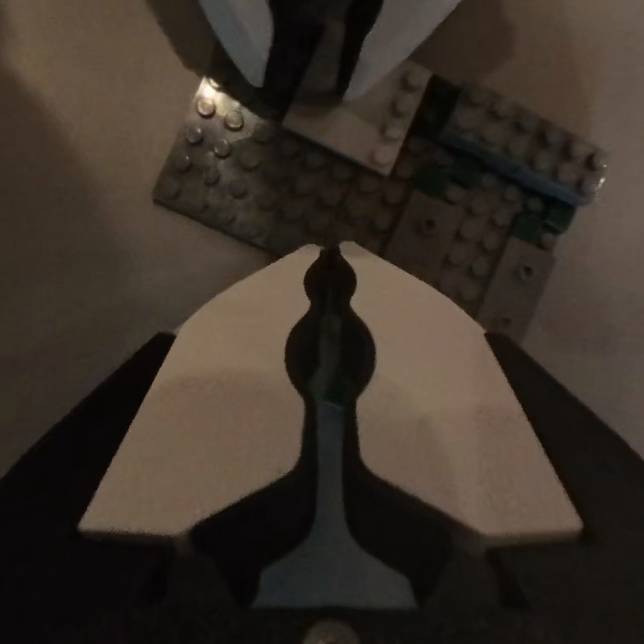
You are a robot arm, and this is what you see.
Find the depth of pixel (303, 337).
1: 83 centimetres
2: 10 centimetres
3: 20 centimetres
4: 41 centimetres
2
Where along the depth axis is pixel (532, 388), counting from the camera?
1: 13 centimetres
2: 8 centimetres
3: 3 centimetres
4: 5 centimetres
2
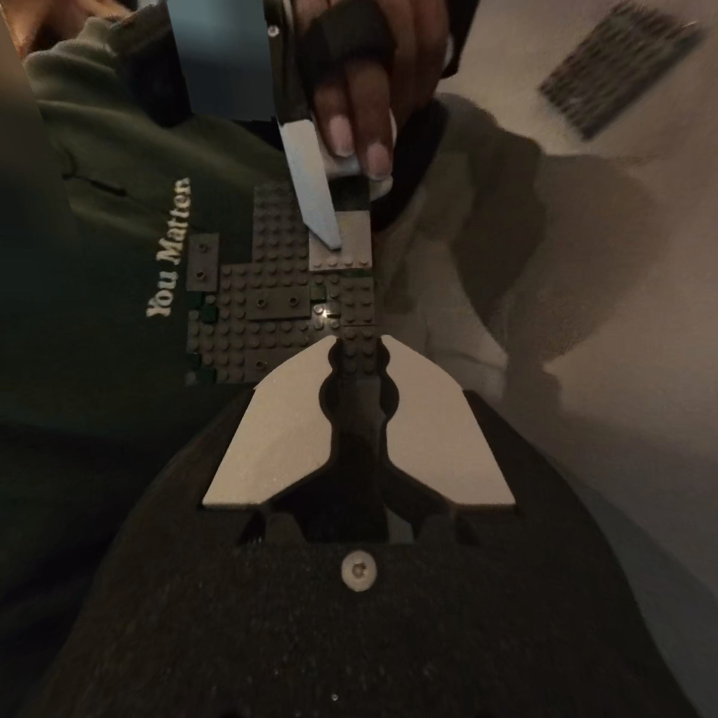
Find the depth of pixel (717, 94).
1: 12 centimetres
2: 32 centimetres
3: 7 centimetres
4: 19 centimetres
1
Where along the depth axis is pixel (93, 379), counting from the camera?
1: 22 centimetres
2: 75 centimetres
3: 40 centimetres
1
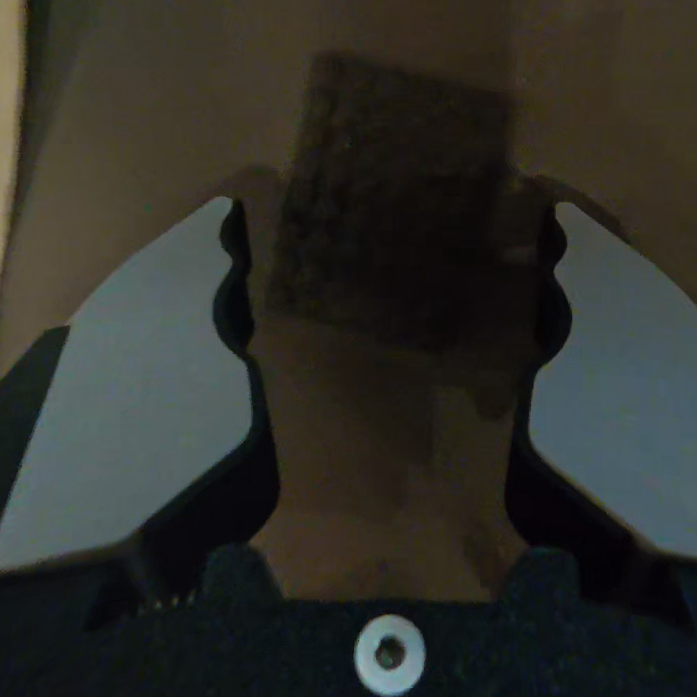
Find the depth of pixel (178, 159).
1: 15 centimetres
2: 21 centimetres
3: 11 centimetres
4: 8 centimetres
1
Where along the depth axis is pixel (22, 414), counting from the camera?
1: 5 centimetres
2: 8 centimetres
2
